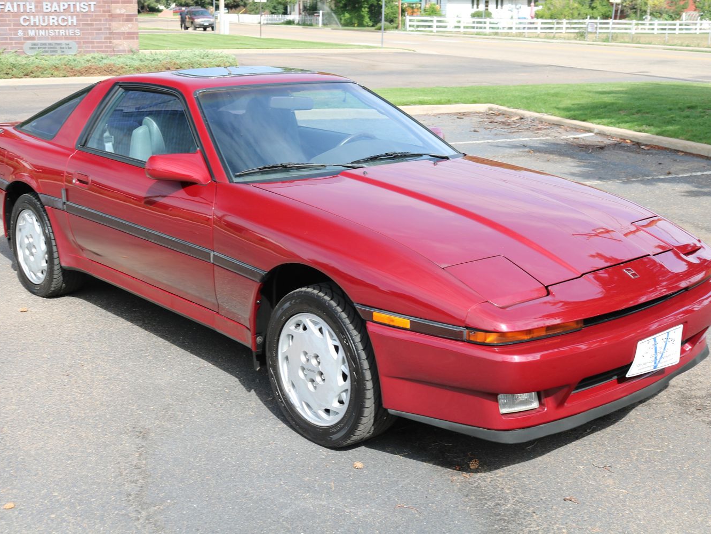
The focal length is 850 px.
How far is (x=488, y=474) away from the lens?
138 inches

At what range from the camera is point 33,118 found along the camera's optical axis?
235 inches

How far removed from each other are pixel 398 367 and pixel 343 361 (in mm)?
333

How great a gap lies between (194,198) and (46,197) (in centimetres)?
165

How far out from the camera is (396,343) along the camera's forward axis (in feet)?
10.8

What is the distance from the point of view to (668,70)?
1030 inches

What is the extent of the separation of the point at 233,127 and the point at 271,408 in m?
1.46

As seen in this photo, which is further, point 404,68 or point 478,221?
point 404,68

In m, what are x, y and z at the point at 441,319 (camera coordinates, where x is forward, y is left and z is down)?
(3.16, -0.32, 0.19)

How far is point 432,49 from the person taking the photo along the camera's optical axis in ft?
122

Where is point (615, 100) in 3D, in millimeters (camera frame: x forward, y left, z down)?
(16251, -4995, -3188)

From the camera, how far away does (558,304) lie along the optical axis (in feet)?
10.4

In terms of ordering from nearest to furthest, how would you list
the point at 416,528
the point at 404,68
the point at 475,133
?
the point at 416,528 < the point at 475,133 < the point at 404,68

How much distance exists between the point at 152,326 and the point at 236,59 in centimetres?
2083

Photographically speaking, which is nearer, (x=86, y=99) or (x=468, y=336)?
(x=468, y=336)

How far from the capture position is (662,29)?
5829 centimetres

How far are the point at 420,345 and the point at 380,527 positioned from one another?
686 mm

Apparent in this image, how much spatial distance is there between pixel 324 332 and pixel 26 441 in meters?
1.45

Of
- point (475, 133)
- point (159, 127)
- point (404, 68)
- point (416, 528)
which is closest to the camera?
point (416, 528)

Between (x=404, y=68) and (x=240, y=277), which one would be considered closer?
(x=240, y=277)

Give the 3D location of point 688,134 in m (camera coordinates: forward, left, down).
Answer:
(12.23, -4.81, -1.91)

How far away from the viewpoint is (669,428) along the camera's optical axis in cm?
390

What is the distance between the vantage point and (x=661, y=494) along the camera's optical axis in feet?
11.0
